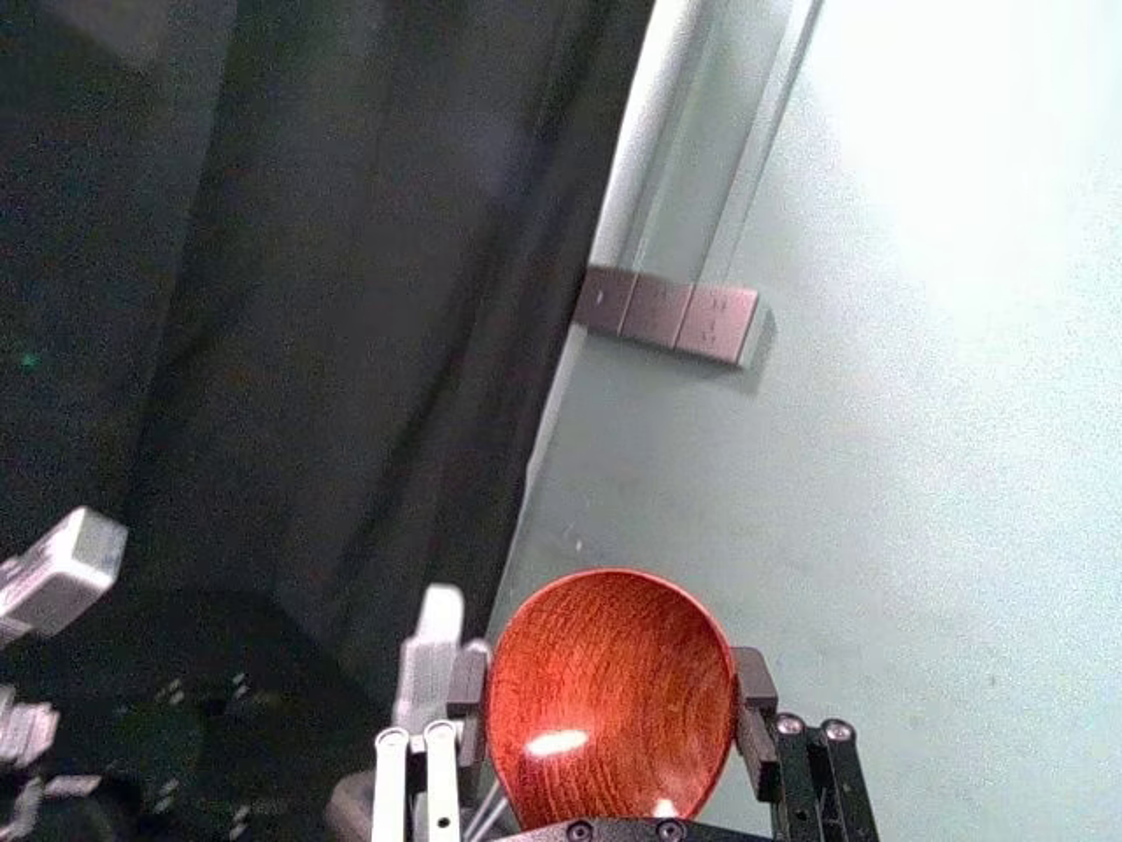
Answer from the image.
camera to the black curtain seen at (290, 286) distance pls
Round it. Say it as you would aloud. Seventy-nine centimetres.
